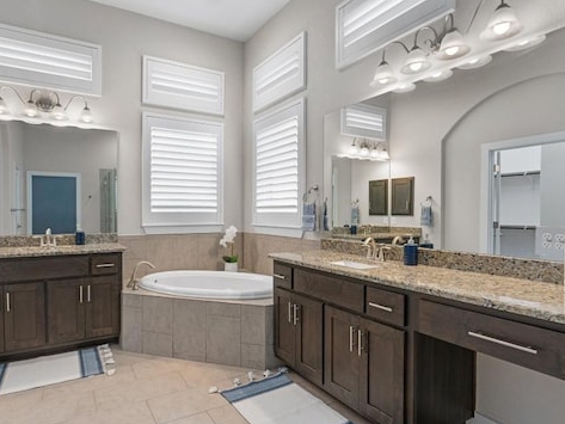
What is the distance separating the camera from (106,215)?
355 cm

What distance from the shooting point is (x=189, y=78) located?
4068mm

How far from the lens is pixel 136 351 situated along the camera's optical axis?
3059 mm

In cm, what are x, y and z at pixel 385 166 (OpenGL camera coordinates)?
(74, 33, -272)

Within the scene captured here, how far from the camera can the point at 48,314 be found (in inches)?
111

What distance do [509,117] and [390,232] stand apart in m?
1.01

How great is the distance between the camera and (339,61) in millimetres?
3090

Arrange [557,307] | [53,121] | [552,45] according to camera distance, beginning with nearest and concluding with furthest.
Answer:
1. [557,307]
2. [552,45]
3. [53,121]

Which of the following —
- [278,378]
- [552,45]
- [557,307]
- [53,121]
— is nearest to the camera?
[557,307]

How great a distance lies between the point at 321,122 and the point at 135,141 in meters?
2.02

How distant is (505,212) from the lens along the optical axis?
2040 mm

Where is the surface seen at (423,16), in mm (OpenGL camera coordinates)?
(900, 1272, -2426)

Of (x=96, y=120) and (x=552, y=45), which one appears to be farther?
(x=96, y=120)

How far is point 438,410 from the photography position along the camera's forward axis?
1955 millimetres

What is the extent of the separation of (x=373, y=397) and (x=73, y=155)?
3398mm

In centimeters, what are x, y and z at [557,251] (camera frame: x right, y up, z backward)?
(131, -19, -186)

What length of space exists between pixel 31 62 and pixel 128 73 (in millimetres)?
905

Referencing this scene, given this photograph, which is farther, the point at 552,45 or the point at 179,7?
the point at 179,7

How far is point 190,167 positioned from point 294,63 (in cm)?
162

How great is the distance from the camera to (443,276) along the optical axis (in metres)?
2.02

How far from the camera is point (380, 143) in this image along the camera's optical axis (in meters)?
2.78

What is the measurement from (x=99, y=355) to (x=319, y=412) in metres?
1.97

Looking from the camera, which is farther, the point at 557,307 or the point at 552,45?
the point at 552,45
